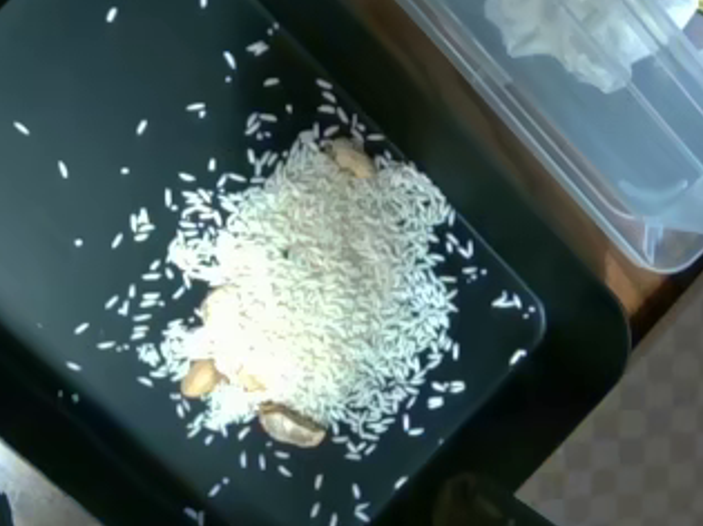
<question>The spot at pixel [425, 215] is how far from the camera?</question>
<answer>Roughly 305 millimetres</answer>
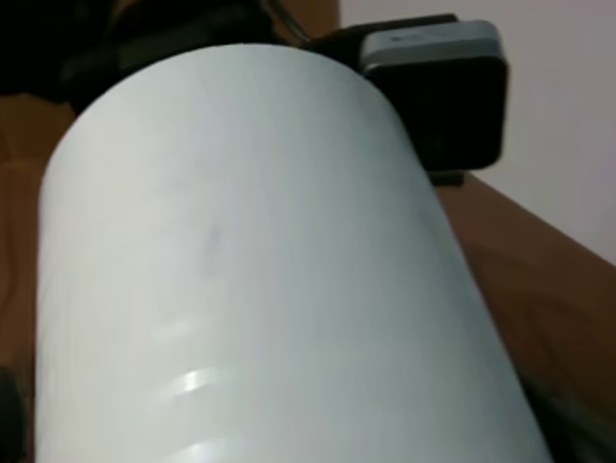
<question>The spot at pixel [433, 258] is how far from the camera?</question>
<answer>Roughly 84 millimetres</answer>
